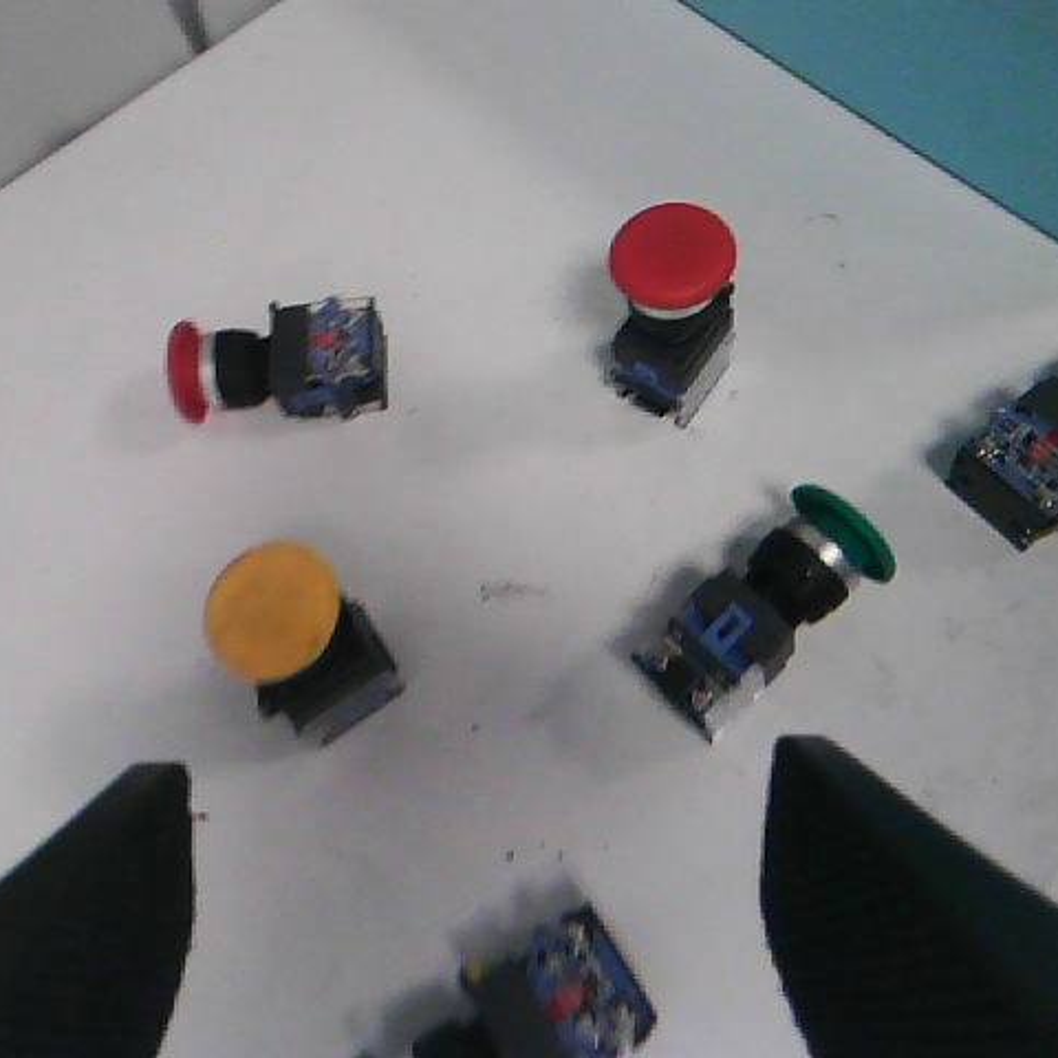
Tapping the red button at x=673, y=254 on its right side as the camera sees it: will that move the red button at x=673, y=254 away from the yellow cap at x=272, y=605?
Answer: No
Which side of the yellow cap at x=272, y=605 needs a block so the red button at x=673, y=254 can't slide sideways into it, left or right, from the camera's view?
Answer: Right
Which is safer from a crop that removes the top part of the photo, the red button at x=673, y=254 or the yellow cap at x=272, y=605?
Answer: The yellow cap
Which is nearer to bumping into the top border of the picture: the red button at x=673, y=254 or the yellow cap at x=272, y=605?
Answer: The red button
